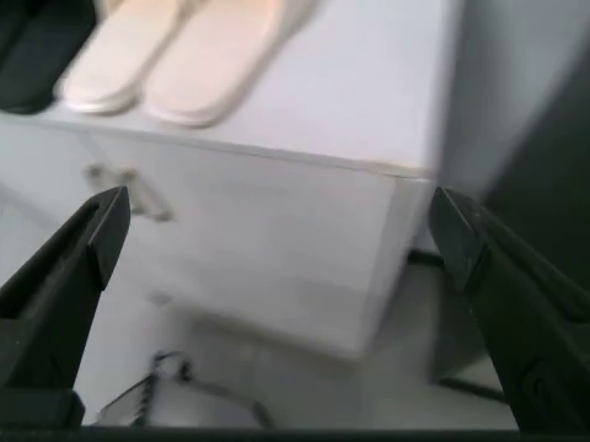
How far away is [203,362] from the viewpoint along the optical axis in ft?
3.408

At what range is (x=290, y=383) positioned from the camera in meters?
1.020

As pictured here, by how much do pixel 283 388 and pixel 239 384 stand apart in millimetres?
114

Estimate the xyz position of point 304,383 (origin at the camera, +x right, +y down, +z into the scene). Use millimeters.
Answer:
(19, 413, 1020)

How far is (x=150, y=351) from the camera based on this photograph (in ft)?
3.443

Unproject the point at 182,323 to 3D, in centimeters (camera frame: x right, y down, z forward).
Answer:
(-31.1, 28.1, 107.0)

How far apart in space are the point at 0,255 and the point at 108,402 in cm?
57.2

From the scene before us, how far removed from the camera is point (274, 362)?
1036mm

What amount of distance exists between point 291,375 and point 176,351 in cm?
31.3

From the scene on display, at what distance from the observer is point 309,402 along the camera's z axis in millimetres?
1007

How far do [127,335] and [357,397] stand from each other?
0.629m

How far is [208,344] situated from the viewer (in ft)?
3.455

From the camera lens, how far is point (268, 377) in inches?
40.39

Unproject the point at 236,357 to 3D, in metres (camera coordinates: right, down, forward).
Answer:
(-0.157, 0.360, 1.041)

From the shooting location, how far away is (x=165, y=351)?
1.048 m

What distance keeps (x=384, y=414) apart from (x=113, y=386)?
0.702m

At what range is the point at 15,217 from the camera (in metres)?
1.170

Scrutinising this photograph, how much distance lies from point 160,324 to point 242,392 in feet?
0.941
